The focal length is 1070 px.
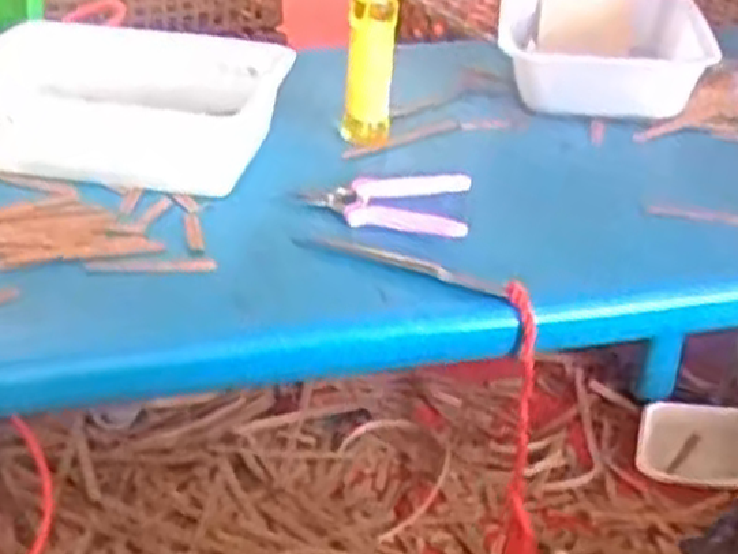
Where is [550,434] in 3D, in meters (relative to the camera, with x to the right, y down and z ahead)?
(0.239, 0.208, 1.422)

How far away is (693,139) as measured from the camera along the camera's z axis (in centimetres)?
103.5

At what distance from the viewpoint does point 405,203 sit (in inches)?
34.70

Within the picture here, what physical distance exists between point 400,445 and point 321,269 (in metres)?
0.642

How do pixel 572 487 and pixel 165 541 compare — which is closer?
pixel 165 541

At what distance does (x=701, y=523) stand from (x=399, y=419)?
0.397 m

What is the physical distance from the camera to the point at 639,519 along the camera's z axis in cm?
128.5

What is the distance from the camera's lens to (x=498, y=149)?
1004 millimetres

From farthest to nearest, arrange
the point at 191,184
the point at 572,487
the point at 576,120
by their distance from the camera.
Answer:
the point at 572,487 → the point at 576,120 → the point at 191,184

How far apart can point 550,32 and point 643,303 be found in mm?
528

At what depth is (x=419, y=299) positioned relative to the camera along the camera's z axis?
2.479ft

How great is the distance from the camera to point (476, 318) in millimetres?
749

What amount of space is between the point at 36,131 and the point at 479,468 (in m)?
0.738

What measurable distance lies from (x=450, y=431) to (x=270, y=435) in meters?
0.238

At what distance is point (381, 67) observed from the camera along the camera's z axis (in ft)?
3.205

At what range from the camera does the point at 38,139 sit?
0.879 metres

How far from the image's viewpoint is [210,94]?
3.214 feet

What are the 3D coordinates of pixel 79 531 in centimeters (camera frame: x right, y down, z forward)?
(-33.7, 29.6, 124.7)

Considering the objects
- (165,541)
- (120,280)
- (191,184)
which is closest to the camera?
(120,280)

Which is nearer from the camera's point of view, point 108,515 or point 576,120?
point 576,120

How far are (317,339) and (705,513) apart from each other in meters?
0.769

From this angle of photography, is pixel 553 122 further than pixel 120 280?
Yes

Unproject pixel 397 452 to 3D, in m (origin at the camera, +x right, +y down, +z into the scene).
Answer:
(0.037, 0.225, 1.381)
